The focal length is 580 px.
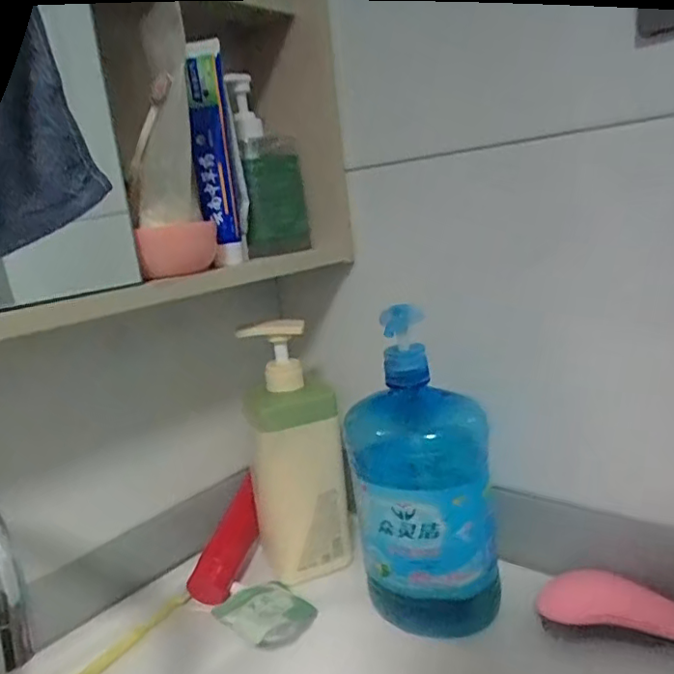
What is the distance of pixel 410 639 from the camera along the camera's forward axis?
1.602ft

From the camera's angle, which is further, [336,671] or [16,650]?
[336,671]

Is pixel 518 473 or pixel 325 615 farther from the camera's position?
pixel 518 473

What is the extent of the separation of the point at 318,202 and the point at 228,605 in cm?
40.5

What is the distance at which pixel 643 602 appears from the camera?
1.438ft

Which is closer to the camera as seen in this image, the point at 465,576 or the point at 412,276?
the point at 465,576

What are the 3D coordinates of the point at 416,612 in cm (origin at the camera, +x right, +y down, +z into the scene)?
(6.3, 21.9, 46.3)

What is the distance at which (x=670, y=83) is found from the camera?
0.33 m

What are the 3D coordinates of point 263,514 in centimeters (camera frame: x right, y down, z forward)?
(-7.0, 16.8, 55.1)

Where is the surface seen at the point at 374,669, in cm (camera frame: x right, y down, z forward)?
(3.1, 27.8, 48.6)

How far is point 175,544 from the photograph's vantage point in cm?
56.1

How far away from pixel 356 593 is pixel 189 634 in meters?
0.15

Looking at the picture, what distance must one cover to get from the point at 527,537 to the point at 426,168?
0.34 m

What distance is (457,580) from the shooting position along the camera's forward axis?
1.465 feet

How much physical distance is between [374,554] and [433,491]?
0.09 meters

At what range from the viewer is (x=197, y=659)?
0.46 m

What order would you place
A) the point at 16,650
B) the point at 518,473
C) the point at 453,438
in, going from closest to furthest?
the point at 16,650
the point at 453,438
the point at 518,473

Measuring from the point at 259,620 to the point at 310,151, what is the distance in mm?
438

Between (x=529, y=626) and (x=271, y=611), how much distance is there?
21.7 cm

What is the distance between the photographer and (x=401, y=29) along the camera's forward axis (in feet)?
1.27

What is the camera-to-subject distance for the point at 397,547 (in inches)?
17.89

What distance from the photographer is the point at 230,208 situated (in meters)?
0.47

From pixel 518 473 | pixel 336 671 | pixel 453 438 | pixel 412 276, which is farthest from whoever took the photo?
pixel 518 473
